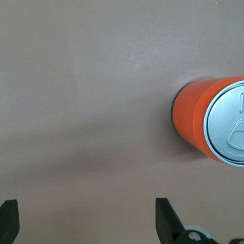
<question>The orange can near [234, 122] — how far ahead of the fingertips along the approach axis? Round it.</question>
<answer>Looking down the gripper's axis, the fingertips are behind the orange can near [234, 122] by 26 cm.</answer>
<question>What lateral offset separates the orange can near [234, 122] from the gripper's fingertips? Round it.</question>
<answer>Compared with the fingertips, the orange can near [234, 122] sits off to the side by 26 cm to the right.</answer>
